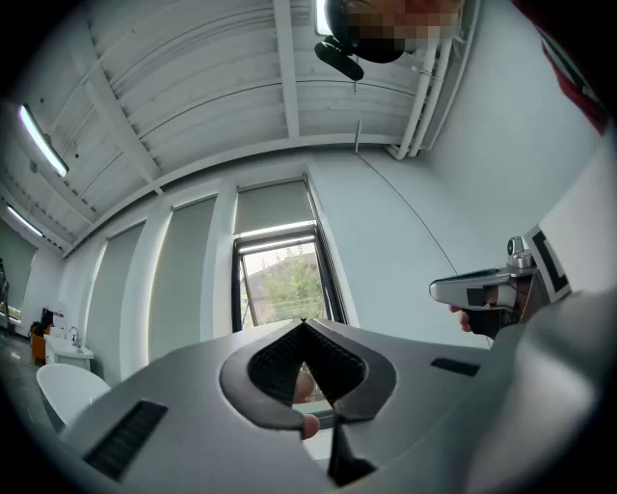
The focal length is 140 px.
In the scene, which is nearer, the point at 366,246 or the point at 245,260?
the point at 366,246

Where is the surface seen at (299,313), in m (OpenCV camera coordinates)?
(-0.057, 0.582, 1.223)

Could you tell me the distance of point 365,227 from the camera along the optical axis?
90.3 centimetres

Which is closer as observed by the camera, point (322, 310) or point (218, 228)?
point (218, 228)

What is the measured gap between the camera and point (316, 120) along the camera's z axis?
44.55 inches

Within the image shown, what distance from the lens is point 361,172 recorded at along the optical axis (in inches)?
47.29

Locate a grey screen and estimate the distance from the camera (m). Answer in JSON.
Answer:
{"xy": [274, 205], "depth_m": 1.271}

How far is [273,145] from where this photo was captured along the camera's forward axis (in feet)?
3.875

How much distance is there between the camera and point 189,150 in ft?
3.574

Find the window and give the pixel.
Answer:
(284, 285)

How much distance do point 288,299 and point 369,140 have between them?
179.0 cm

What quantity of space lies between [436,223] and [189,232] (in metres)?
2.153

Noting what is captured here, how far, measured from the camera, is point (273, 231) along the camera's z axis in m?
1.176

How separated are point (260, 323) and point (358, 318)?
0.922m

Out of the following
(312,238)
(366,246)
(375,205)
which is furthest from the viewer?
(312,238)

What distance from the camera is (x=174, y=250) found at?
108.6cm

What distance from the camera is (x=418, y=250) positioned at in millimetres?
813

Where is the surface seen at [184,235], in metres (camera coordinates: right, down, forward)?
(-1.154, -0.111, 1.150)

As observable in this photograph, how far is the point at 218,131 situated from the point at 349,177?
131.0 cm
